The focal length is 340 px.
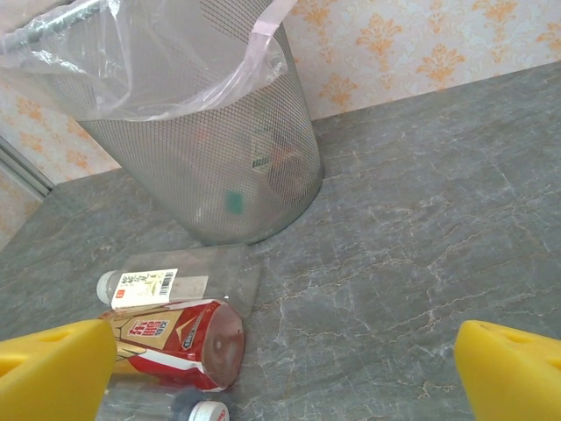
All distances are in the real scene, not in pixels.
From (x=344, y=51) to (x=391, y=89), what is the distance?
8.9 cm

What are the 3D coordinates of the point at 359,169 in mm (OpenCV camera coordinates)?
(96, -48, 435)

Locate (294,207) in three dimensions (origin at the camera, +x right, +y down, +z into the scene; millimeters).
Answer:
(13, 0, 411)

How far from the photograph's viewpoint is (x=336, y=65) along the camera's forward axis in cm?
49.2

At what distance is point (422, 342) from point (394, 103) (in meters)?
0.354

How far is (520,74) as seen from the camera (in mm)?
447

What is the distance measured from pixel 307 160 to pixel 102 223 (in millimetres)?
385

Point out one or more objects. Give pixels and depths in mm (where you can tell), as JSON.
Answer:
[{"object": "white-labelled bottle", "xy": [166, 282], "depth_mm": 346}, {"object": "mesh bin wall", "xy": [219, 167]}, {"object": "red-labelled bottle", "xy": [175, 338], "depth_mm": 279}]

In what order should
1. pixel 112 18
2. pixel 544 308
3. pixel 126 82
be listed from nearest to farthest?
pixel 112 18 → pixel 126 82 → pixel 544 308

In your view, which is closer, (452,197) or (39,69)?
(39,69)

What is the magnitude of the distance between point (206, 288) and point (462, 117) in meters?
0.371

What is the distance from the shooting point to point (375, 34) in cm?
45.4

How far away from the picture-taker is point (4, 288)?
1.805 feet

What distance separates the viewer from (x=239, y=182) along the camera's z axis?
362 mm

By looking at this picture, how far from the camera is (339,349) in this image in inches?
11.44

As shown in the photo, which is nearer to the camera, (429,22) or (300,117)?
(300,117)

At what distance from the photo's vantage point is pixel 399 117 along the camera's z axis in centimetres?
47.9

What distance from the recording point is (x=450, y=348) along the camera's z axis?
0.854 ft
